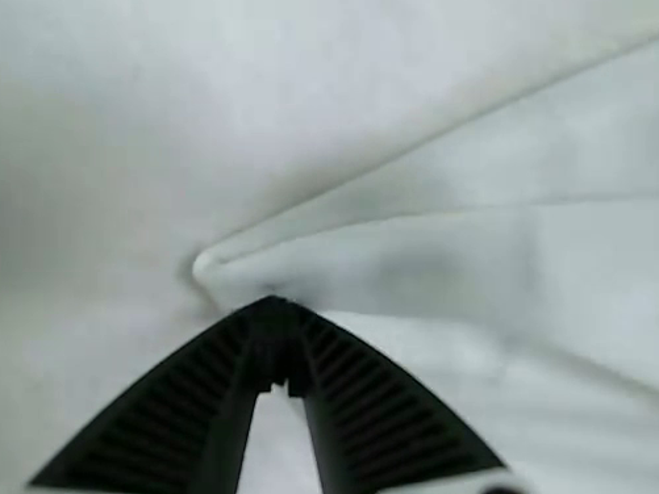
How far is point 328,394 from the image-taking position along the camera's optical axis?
100 mm

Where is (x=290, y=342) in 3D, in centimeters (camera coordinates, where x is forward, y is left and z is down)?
(11.8, 0.8, 1.9)

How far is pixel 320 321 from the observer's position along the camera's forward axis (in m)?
0.12

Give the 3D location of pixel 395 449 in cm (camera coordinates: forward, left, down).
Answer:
(9.0, -1.0, 3.0)

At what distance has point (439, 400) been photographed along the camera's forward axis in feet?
0.32

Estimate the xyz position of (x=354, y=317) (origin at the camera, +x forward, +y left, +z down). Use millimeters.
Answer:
(146, -6, 17)

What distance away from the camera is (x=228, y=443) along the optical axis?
0.10 metres

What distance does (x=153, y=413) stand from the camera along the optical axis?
94mm

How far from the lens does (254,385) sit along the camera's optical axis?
11.4cm

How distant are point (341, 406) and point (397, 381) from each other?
0.01 m

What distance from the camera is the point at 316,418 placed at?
99 mm

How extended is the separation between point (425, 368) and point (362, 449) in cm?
6.6

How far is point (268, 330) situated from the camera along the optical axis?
11.9 cm

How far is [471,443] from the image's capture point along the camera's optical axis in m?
0.09
